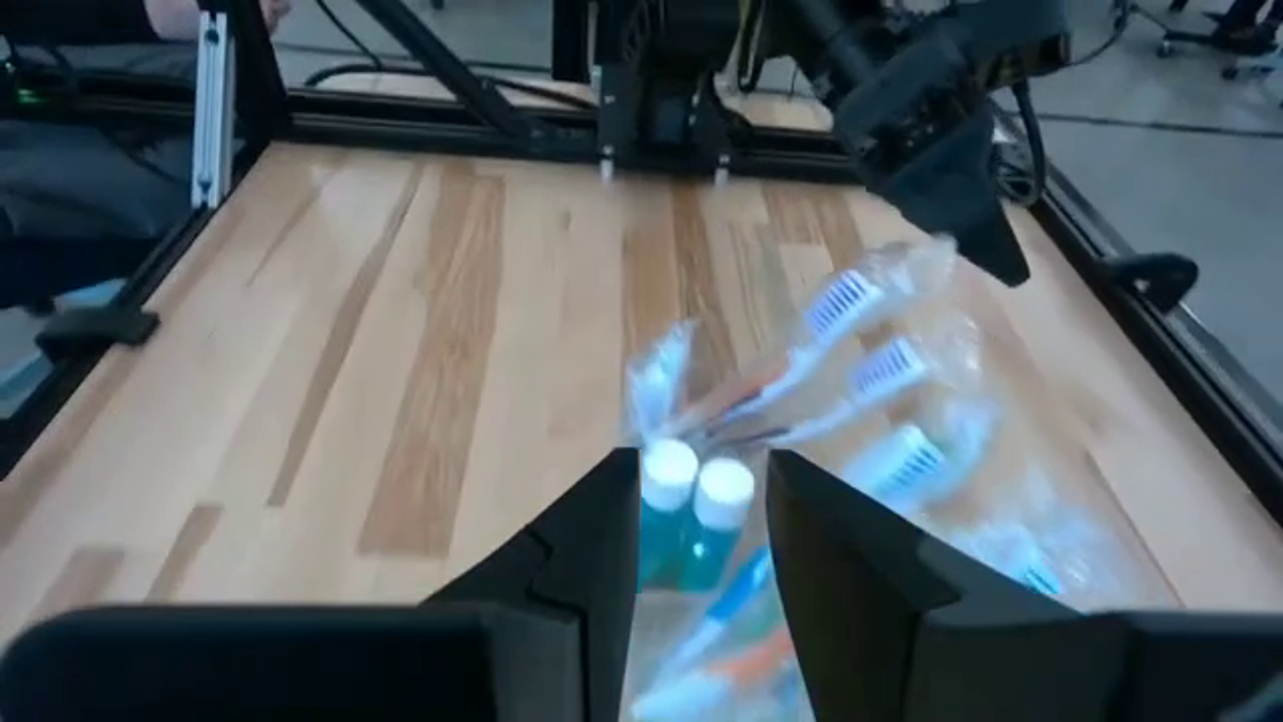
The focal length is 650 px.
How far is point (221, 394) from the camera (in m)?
0.38
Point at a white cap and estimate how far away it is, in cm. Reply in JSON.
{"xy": [724, 494], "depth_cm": 25.4}
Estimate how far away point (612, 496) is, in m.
0.09
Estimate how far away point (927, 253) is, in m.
0.23
